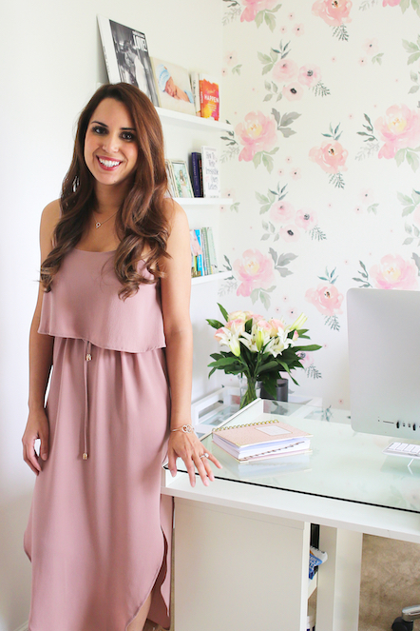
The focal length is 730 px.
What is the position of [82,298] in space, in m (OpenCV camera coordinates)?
(-0.33, -0.04, 1.85)

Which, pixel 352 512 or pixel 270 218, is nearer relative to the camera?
pixel 352 512

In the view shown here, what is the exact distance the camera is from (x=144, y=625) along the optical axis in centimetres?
211

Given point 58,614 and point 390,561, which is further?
point 390,561

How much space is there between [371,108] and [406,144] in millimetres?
231

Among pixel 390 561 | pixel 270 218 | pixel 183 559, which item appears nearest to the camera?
pixel 183 559

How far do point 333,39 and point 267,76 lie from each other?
0.34 meters

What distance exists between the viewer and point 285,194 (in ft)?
11.6

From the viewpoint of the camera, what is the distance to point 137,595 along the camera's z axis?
1.87 metres

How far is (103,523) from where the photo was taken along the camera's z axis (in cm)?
189

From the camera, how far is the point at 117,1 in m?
2.68

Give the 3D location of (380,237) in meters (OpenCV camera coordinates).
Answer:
(0.78, -0.36, 3.38)

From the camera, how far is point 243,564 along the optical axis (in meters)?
1.86

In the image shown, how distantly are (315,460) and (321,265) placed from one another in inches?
70.0

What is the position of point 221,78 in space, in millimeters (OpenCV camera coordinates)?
(57, -1175, 3598)

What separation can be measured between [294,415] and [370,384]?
48 cm

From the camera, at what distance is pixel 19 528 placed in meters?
2.35

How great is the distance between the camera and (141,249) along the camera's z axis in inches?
71.1

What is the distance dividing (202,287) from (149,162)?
1685mm

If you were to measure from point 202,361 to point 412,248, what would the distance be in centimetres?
110

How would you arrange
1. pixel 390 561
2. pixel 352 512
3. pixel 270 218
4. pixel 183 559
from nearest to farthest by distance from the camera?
pixel 352 512
pixel 183 559
pixel 390 561
pixel 270 218

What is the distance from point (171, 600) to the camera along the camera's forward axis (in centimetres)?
255
